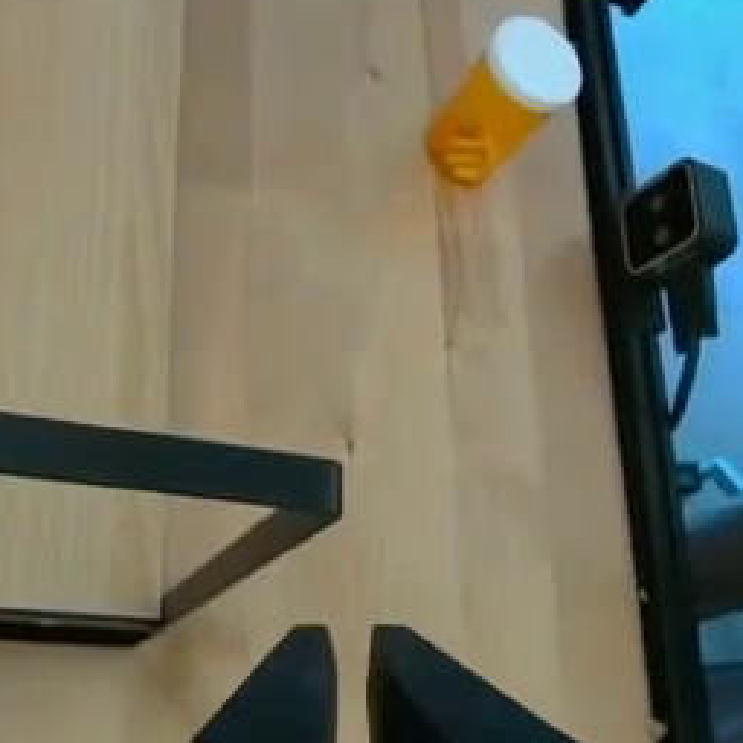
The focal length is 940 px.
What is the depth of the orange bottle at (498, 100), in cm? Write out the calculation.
Physical size ≈ 3.6 cm
Edge pixels: (471, 74), (529, 131)
Size in pixels = sqrt((529 - 471)^2 + (131 - 74)^2) = 81 px
Distance from the camera = focal length * physical size / size in pixels = 940 * 3.6 / 81 = 41.8 cm
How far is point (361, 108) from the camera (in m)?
0.45
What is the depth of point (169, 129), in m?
0.35
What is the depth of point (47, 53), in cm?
34.1
